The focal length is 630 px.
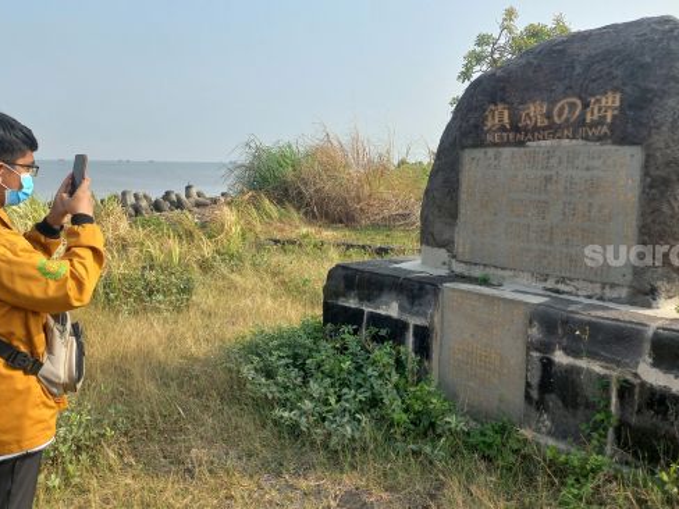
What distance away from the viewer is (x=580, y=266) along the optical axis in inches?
115

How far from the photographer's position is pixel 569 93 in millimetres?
2955

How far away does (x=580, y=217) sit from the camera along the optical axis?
2894 millimetres

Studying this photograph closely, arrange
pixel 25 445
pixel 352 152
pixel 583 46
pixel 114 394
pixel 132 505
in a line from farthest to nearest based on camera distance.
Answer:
pixel 352 152, pixel 114 394, pixel 583 46, pixel 132 505, pixel 25 445

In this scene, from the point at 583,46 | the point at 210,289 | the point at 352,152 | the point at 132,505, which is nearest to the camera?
the point at 132,505

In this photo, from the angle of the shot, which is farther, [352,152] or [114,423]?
[352,152]

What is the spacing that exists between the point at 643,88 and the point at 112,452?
113 inches

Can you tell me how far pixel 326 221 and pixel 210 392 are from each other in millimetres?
7984

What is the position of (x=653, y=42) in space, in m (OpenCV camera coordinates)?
(1.39, -0.94, 2.75)

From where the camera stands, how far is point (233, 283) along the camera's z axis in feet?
20.5

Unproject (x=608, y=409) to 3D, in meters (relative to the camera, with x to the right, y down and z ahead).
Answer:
(1.13, 0.65, 2.60)

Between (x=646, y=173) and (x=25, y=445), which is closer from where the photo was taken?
(x=25, y=445)

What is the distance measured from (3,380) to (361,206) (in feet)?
32.2

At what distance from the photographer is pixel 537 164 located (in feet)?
10.0

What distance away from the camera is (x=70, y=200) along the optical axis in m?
2.00

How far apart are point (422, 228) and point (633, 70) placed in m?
1.44

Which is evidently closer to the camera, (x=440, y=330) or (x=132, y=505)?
(x=132, y=505)

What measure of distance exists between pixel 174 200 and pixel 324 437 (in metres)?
10.5

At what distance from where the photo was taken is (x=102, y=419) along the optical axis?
3136 millimetres

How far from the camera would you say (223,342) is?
4380mm

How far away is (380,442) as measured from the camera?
2.95 m

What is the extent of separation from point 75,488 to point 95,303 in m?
3.00

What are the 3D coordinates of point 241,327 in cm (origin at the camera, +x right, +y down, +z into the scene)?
(-75, 56, 478)
